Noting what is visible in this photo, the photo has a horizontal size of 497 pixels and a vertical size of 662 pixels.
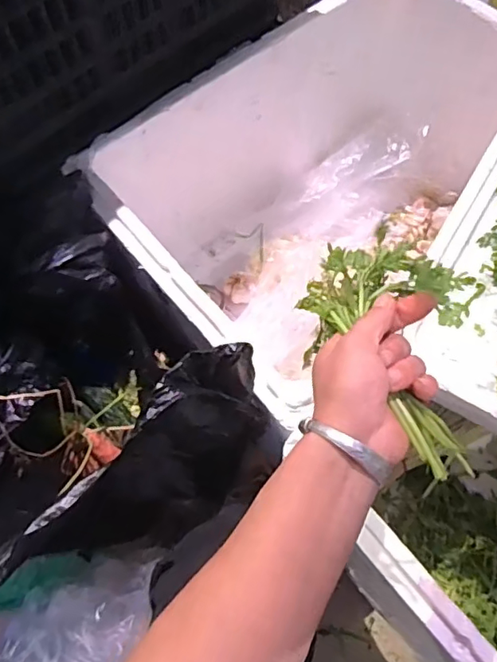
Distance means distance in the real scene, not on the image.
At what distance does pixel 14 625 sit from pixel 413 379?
49.2 cm

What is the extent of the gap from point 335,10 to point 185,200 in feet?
1.069

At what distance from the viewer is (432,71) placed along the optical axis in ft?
2.724

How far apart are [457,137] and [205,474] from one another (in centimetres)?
63.4

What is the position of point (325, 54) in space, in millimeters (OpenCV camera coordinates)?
(112, -397, 816)

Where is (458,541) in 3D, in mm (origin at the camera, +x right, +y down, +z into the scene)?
(266, 268, 679)

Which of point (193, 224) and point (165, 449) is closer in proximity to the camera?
point (165, 449)

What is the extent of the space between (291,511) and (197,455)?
274 millimetres

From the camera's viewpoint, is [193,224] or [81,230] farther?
[193,224]

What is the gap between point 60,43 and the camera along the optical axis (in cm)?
60.2

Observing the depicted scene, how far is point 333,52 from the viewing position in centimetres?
82.1

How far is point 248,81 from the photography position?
2.485 feet

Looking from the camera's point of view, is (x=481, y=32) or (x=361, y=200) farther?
(x=361, y=200)

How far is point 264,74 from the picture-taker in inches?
30.27

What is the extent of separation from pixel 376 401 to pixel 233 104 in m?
0.585

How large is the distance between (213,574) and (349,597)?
19.69 inches

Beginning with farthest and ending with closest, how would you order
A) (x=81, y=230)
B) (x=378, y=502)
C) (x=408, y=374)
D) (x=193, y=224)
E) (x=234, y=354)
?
(x=193, y=224)
(x=378, y=502)
(x=81, y=230)
(x=234, y=354)
(x=408, y=374)

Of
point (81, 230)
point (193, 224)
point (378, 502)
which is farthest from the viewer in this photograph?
point (193, 224)

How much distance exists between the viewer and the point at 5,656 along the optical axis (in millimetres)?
534

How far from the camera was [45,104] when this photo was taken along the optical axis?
63.5cm

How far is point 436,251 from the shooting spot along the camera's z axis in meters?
0.544

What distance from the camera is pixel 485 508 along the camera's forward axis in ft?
2.334

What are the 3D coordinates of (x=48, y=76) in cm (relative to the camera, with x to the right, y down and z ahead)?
(-21.6, -27.4, 61.7)
